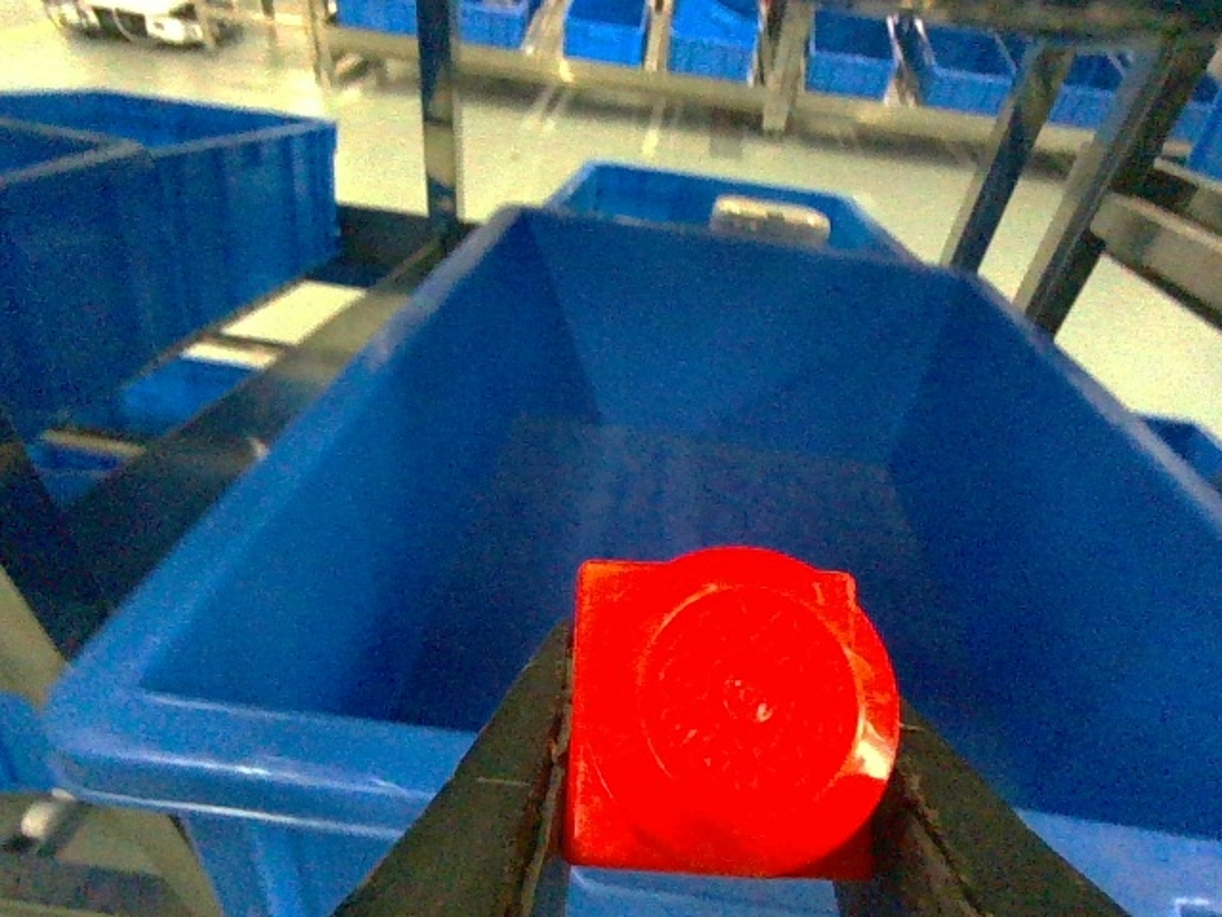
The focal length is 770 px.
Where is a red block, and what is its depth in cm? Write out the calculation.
Pixel: (726, 696)
Edges: (569, 703), (899, 719)
Size in the image = √((899 − 569)² + (719 − 703)²) = 330 px
Real size ≈ 3.0 cm
Distance = focal length × real size / size in the image = 770 × 3.0 / 330 = 7.0 cm
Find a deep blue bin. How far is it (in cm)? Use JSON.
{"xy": [268, 719], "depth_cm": 16.2}
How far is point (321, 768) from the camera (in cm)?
15.3
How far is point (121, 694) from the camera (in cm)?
16.3
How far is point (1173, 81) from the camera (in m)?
0.770
